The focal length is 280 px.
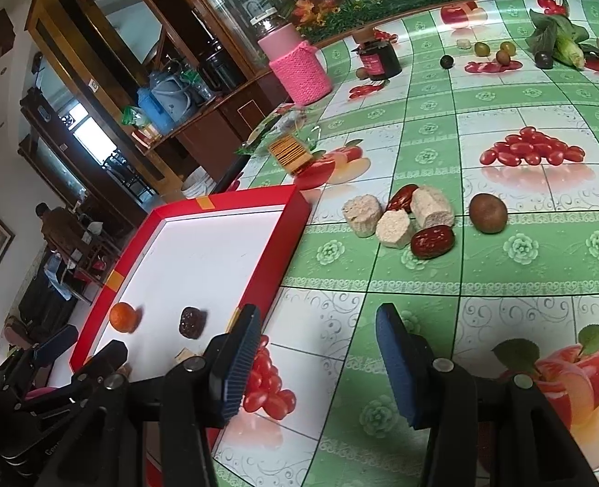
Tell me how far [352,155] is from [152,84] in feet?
5.057

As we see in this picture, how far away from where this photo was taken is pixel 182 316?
210 mm

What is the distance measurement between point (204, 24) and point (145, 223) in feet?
4.980

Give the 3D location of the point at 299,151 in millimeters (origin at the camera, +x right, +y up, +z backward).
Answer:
(-1, 107, -321)

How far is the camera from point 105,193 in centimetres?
295.7

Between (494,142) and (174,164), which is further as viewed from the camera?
(174,164)

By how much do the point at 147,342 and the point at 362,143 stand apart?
30.1 cm

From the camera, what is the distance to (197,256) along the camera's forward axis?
0.287 meters

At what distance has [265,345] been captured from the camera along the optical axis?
0.605 ft

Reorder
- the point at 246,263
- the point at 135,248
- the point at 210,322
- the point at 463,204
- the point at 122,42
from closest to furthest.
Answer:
the point at 463,204 < the point at 210,322 < the point at 246,263 < the point at 135,248 < the point at 122,42

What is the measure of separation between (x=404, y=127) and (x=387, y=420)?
26.4cm

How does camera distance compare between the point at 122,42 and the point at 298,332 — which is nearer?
the point at 298,332

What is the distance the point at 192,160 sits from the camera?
2.022 metres

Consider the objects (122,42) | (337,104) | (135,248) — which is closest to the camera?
(135,248)

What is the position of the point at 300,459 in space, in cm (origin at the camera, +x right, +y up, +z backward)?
(-0.1, -11.7, -12.2)

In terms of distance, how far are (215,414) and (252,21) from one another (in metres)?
0.501

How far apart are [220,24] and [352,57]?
1015 millimetres

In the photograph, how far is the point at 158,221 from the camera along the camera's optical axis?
38.2 cm

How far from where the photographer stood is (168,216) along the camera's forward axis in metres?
0.378

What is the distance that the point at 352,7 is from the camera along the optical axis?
0.904m

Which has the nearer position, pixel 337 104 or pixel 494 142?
pixel 494 142

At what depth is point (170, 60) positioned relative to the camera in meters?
1.396

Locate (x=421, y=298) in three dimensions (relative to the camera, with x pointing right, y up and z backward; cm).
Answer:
(6.8, -3.2, -14.7)
